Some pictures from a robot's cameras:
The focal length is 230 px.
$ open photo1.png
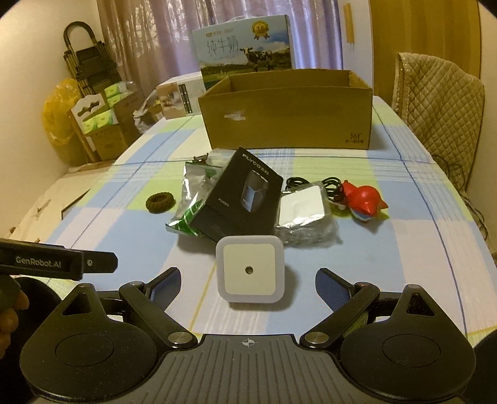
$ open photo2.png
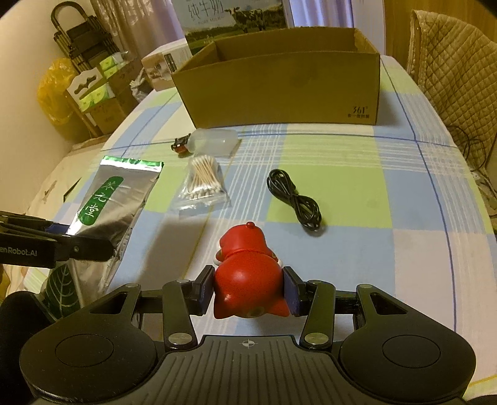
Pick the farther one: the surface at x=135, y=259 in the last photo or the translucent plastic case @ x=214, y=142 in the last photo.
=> The translucent plastic case @ x=214, y=142 in the last photo.
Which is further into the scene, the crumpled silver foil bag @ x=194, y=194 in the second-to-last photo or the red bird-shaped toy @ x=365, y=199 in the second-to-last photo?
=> The crumpled silver foil bag.
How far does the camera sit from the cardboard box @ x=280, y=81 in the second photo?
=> ~30.7 cm.
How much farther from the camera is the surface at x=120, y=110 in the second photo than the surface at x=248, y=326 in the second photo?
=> ~87.2 cm.
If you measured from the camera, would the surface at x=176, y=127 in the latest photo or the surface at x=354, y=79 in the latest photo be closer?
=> The surface at x=354, y=79 in the latest photo.
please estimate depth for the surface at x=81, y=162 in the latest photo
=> ~114.5 cm.
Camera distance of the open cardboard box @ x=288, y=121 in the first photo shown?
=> ~41.2 cm.
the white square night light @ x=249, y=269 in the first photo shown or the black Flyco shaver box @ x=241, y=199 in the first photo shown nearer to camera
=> The white square night light.
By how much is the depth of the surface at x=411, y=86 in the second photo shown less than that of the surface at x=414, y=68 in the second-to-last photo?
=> 12.4 cm.
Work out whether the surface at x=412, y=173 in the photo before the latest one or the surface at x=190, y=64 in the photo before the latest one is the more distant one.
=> The surface at x=190, y=64 in the photo before the latest one.
